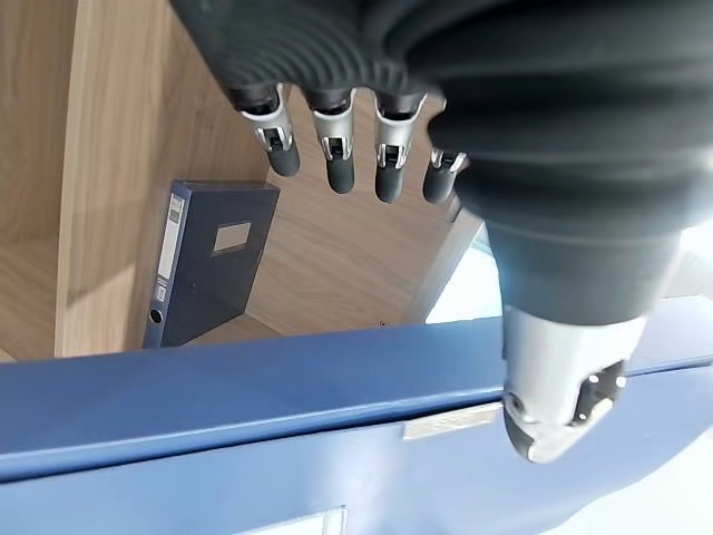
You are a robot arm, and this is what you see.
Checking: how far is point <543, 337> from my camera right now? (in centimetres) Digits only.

6.1

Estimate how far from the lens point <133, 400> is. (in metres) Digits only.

0.102

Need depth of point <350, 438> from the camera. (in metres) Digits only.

0.114

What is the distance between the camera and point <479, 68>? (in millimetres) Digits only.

47

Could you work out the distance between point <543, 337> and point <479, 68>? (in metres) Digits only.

0.044

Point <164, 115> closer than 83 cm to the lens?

yes

